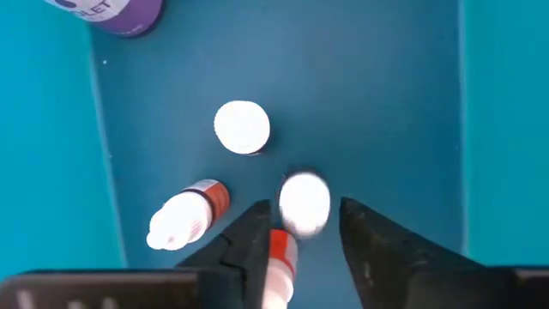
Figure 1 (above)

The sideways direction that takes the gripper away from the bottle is right.
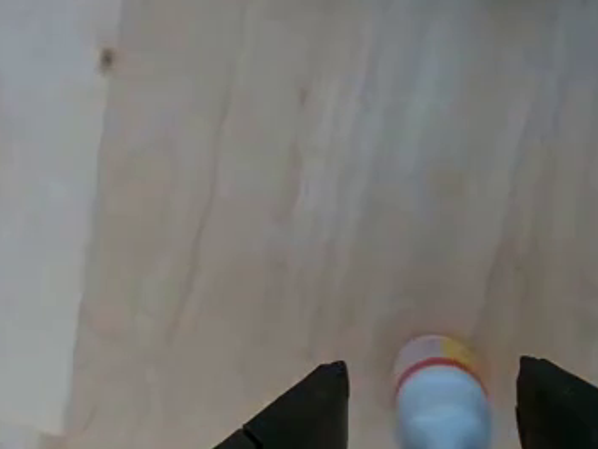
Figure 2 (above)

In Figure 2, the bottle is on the right.
